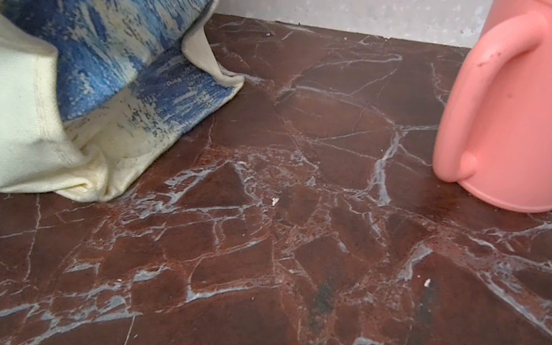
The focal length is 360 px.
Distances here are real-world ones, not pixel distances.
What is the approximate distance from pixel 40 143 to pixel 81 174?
28 millimetres

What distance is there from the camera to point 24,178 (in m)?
0.224

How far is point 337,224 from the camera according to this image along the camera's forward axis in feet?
0.722

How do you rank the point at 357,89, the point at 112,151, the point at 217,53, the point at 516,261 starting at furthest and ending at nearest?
the point at 217,53
the point at 357,89
the point at 112,151
the point at 516,261

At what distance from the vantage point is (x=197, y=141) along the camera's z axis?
0.905 feet

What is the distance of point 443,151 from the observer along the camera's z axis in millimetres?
205

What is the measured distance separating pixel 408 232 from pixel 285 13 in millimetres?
310

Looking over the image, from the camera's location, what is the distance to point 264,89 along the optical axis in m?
0.322

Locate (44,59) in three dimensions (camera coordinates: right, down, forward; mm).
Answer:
(-106, -48, 184)

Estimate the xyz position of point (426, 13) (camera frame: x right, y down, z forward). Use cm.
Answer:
(16.8, -16.4, 39.7)

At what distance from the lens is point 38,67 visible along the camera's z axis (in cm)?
18.5

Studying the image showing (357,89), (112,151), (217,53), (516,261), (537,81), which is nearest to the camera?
(537,81)

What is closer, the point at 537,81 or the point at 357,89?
the point at 537,81

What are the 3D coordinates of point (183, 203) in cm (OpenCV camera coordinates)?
(-5.7, 1.9, 23.5)

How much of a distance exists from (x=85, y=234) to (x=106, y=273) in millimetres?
32

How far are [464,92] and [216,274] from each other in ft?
0.519

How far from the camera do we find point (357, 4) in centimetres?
41.1

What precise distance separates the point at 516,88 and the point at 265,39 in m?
0.256

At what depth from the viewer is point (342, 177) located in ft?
0.812

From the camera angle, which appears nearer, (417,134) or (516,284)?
(516,284)

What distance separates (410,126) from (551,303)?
153mm

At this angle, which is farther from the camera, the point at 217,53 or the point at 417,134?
the point at 217,53

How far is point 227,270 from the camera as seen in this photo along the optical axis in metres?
0.201
